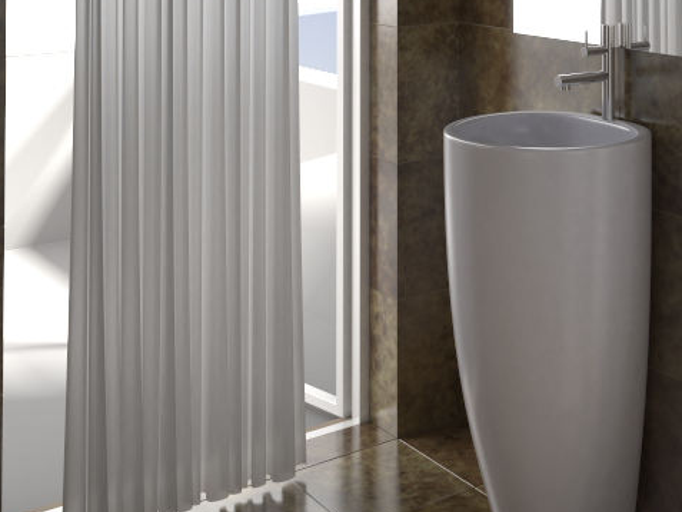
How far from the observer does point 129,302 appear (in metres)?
2.98

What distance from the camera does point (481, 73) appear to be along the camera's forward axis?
330cm

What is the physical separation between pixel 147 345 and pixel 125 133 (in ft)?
1.58

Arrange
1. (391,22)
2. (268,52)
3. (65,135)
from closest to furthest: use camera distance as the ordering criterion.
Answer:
(268,52) → (391,22) → (65,135)

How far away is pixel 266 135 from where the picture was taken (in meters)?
3.11

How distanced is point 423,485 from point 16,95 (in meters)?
2.79

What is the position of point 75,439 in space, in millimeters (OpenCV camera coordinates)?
(-560, 363, 2997)

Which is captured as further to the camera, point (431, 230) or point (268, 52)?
point (431, 230)

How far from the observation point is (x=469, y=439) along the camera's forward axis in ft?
11.5

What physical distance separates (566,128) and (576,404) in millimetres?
614

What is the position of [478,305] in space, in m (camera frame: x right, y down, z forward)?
(0.29, 0.10, 2.72)

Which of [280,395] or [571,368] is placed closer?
[571,368]

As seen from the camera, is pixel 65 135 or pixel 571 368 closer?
pixel 571 368

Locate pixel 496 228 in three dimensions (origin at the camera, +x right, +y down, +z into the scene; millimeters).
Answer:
(318, -51, 2630)

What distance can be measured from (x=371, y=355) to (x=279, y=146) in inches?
29.9

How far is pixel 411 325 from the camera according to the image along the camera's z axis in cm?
348

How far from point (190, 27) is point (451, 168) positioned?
71 centimetres

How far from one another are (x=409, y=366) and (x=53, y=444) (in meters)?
0.96

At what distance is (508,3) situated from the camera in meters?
3.14

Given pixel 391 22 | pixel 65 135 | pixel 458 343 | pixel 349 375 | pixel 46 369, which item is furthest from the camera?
pixel 65 135

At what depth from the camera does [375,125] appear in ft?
11.2

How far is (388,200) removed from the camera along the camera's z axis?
11.2 ft

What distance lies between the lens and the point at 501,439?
2804 millimetres
